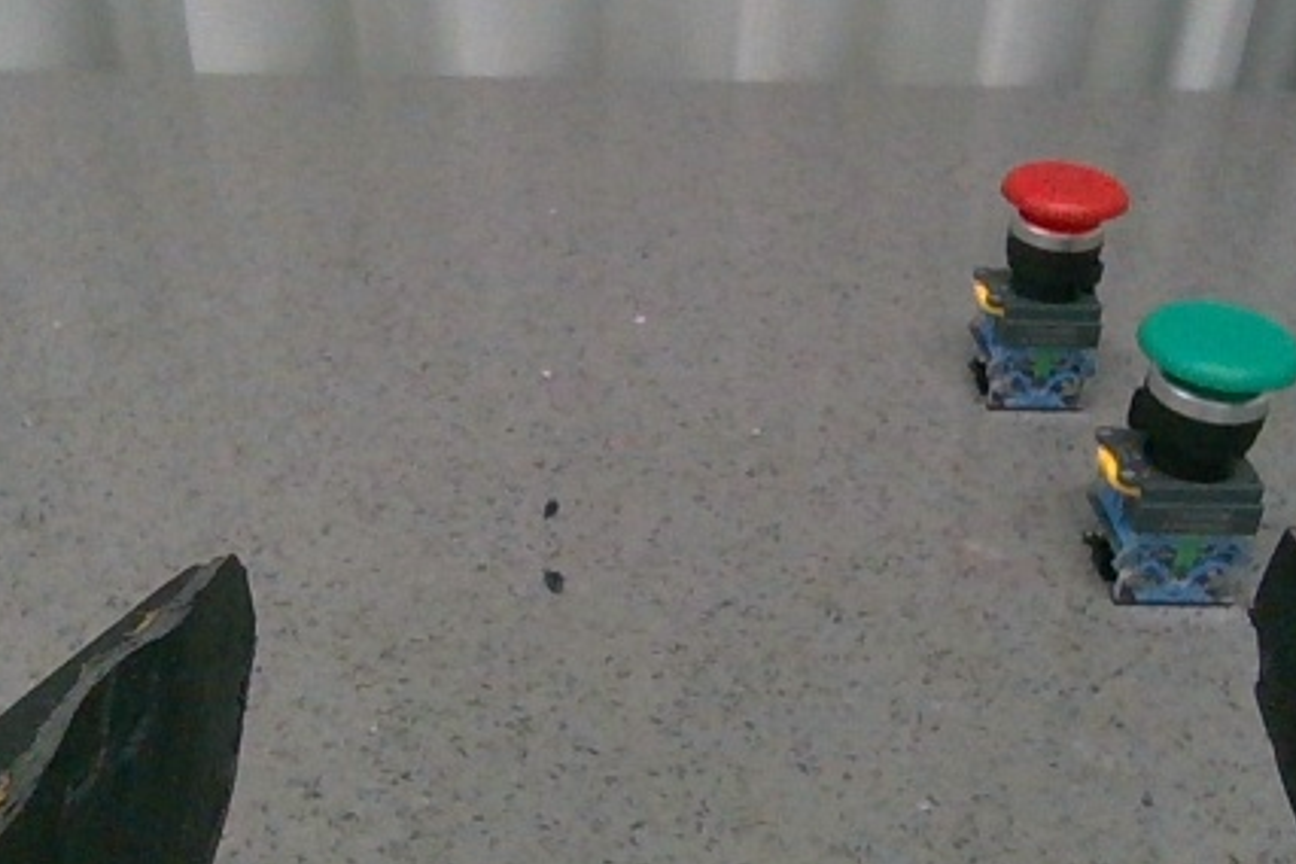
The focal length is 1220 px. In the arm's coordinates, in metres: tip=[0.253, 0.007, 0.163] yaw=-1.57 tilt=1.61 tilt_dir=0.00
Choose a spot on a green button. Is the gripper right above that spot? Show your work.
Green button: at (1212, 451)
Where the gripper would land: below the picture
Offset right in the picture ≈ 0.138 m
Offset up in the picture ≈ 0.167 m
Picture right, in the arm's axes = (cos(yaw), sin(yaw)) = (cos(-1.57), sin(-1.57)) = (0.001, -1.000)
Picture up, in the arm's axes = (-sin(yaw), cos(yaw)) = (1.000, 0.001)
Move = offset right · picture right + offset up · picture up = 0.138 · (0.001, -1.000) + 0.167 · (1.000, 0.001) = (0.167, -0.138) m
New position = tip + move = (0.253, 0.007) + (0.167, -0.138) = (0.420, -0.131) m
Length of the move = √(0.167² + (-0.138)²) = 0.217 m
Lined up (within 0.02 m)? 0.217 ≥ 0.02, so no
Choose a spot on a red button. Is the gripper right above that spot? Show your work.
Red button: at (1057, 284)
Where the gripper would land: below the picture
Offset right in the picture ≈ 0.130 m
Offset up in the picture ≈ 0.260 m
Picture right, in the arm's axes = (cos(yaw), sin(yaw)) = (cos(-1.57), sin(-1.57)) = (0.001, -1.000)
Picture up, in the arm's axes = (-sin(yaw), cos(yaw)) = (1.000, 0.001)
Move = offset right · picture right + offset up · picture up = 0.130 · (0.001, -1.000) + 0.260 · (1.000, 0.001) = (0.260, -0.130) m
New position = tip + move = (0.253, 0.007) + (0.260, -0.130) = (0.513, -0.123) m
Length of the move = √(0.260² + (-0.130)²) = 0.291 m
Lined up (within 0.02 m)? 0.291 ≥ 0.02, so no
